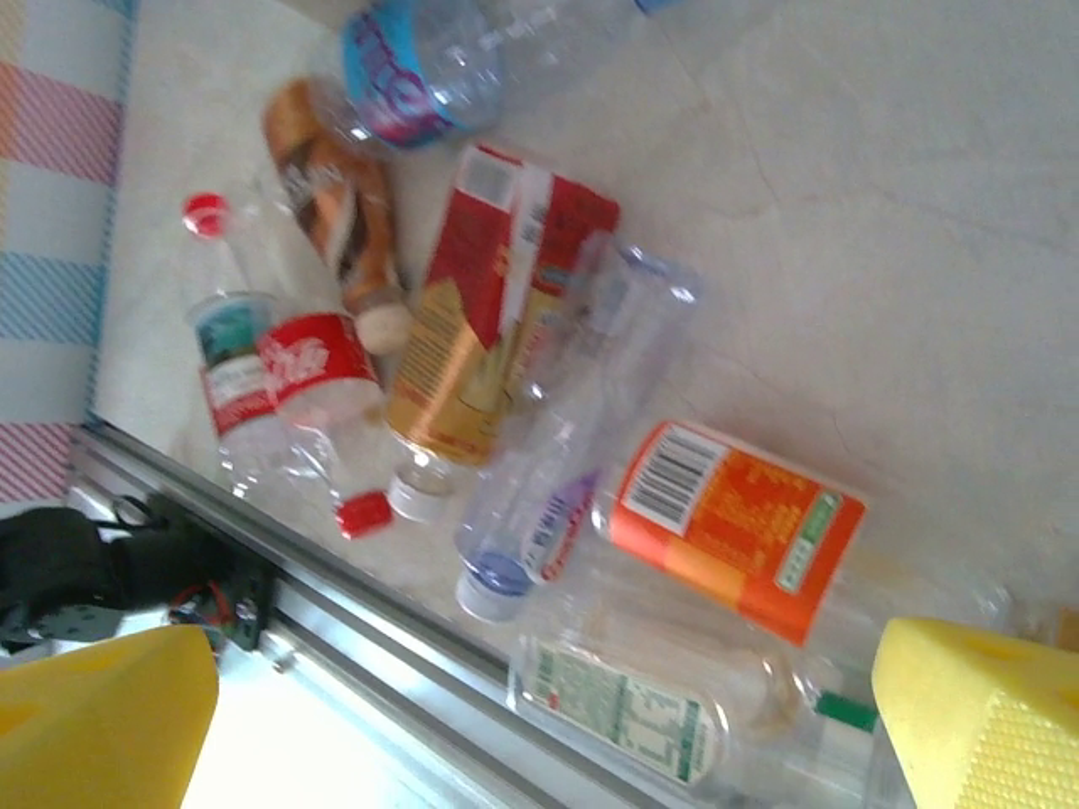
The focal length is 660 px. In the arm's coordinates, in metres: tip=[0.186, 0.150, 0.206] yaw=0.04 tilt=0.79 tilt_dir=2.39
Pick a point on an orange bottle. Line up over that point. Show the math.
Orange bottle: at (725, 523)
Spot straight below the gripper: (799, 543)
Error right in the image ≈ -0.024 m
Error up in the image ≈ 0.006 m
Image right, in the arm's axes = (cos(yaw), sin(yaw)) = (cos(0.04), sin(0.04)) = (0.999, 0.040)
Image up, in the arm's axes = (-sin(yaw), cos(yaw)) = (-0.040, 0.999)
Move = error right · image right + error up · image up = -0.024 · (0.999, 0.040) + 0.006 · (-0.040, 0.999) = (-0.024, 0.005) m
Goal = tip + move = (0.186, 0.150) + (-0.024, 0.005) = (0.162, 0.155) m
Distance to move = √((-0.024)² + 0.005²) = 0.025 m
Already lined up (within 0.02 m)? 0.025 ≥ 0.02, so no
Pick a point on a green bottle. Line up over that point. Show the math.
Green bottle: at (633, 708)
Spot straight below the gripper: (799, 543)
Error right in the image ≈ -0.061 m
Error up in the image ≈ -0.064 m
Image right, in the arm's axes = (cos(yaw), sin(yaw)) = (cos(0.04), sin(0.04)) = (0.999, 0.040)
Image up, in the arm's axes = (-sin(yaw), cos(yaw)) = (-0.040, 0.999)
Move = error right · image right + error up · image up = -0.061 · (0.999, 0.040) + (-0.064) · (-0.040, 0.999) = (-0.058, -0.066) m
Goal = tip + move = (0.186, 0.150) + (-0.058, -0.066) = (0.128, 0.084) m
Distance to move = √((-0.058)² + (-0.066)²) = 0.088 m
Already lined up (within 0.02 m)? 0.088 ≥ 0.02, so no
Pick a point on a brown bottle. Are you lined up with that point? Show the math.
Brown bottle: at (338, 194)
Spot straight below the gripper: (799, 543)
Error right in the image ≈ -0.242 m
Error up in the image ≈ 0.175 m
Image right, in the arm's axes = (cos(yaw), sin(yaw)) = (cos(0.04), sin(0.04)) = (0.999, 0.040)
Image up, in the arm's axes = (-sin(yaw), cos(yaw)) = (-0.040, 0.999)
Move = error right · image right + error up · image up = -0.242 · (0.999, 0.040) + 0.175 · (-0.040, 0.999) = (-0.249, 0.165) m
Goal = tip + move = (0.186, 0.150) + (-0.249, 0.165) = (-0.063, 0.315) m
Distance to move = √((-0.249)² + 0.165²) = 0.299 m
Lined up (within 0.02 m)? 0.299 ≥ 0.02, so no
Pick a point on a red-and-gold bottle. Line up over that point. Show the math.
Red-and-gold bottle: at (489, 304)
Spot straight below the gripper: (799, 543)
Error right in the image ≈ -0.120 m
Error up in the image ≈ 0.092 m
Image right, in the arm's axes = (cos(yaw), sin(yaw)) = (cos(0.04), sin(0.04)) = (0.999, 0.040)
Image up, in the arm's axes = (-sin(yaw), cos(yaw)) = (-0.040, 0.999)
Move = error right · image right + error up · image up = -0.120 · (0.999, 0.040) + 0.092 · (-0.040, 0.999) = (-0.124, 0.087) m
Goal = tip + move = (0.186, 0.150) + (-0.124, 0.087) = (0.062, 0.237) m
Distance to move = √((-0.124)² + 0.087²) = 0.151 m
Already lined up (within 0.02 m)? 0.151 ≥ 0.02, so no
